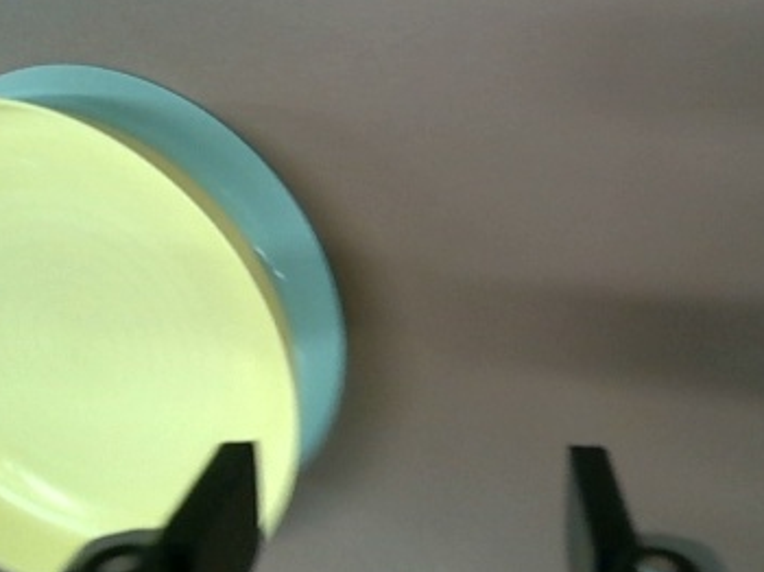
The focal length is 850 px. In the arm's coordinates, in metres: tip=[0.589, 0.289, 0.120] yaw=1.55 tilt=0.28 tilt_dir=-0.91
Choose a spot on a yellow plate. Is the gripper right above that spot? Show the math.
Yellow plate: pixel (40, 337)
Where the gripper would land: (515, 268)
Offset right in the picture ~ -0.167 m
Offset up in the picture ~ -0.033 m
Picture right, in the arm's axes = (cos(yaw), sin(yaw)) = (cos(1.55), sin(1.55)) = (0.021, 1.000)
Picture up, in the arm's axes = (-sin(yaw), cos(yaw)) = (-1.000, 0.021)
Move = offset right * picture right + offset up * picture up = -0.167 * (0.021, 1.000) + (-0.033) * (-1.000, 0.021) = (0.029, -0.168) m
New position = tip + move = (0.589, 0.289) + (0.029, -0.168) = (0.618, 0.121) m
Distance to move = sqrt(0.029**2 + (-0.168)**2) = 0.170 m
Lined up (within 0.02 m)? 0.170 >= 0.02, so no
